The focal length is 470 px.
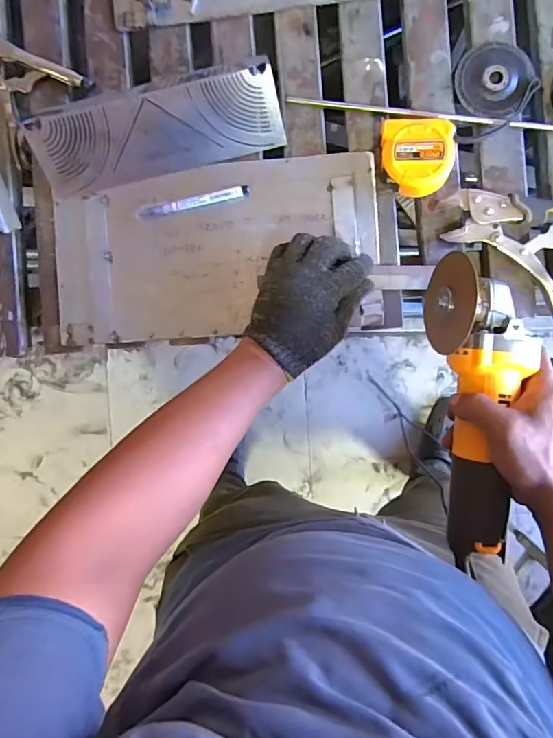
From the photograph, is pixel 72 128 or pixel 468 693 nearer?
pixel 468 693

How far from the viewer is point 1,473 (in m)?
1.553

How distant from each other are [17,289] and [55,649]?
1.438ft

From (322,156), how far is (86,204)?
0.917 ft

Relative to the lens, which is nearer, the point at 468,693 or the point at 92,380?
the point at 468,693

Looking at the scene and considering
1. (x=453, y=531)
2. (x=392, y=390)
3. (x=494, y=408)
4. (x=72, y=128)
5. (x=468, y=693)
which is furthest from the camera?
(x=392, y=390)

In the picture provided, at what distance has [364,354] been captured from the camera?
139.4cm

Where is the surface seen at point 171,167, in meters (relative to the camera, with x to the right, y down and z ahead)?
(-0.121, -0.235, 0.537)

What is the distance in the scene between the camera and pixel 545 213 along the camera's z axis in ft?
1.609

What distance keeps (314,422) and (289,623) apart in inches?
43.43

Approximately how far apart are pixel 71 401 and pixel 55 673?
1.340 metres

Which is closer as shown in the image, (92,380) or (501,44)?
(501,44)

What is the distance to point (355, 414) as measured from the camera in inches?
55.87

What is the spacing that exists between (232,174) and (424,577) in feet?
1.487

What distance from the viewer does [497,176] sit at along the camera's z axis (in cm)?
51.8

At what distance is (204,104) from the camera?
1.639 ft

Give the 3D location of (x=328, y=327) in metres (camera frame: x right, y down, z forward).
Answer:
(0.055, -0.044, 0.482)

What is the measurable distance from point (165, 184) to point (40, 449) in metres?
1.257

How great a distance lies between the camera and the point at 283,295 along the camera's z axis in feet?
1.538

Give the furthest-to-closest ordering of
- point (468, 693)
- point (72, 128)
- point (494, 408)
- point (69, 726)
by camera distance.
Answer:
point (72, 128) → point (494, 408) → point (468, 693) → point (69, 726)

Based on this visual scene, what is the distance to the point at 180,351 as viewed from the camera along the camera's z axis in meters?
1.469

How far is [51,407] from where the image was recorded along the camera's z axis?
1.506 metres

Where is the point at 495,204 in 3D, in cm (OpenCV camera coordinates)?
(24.3, -18.3, 49.9)
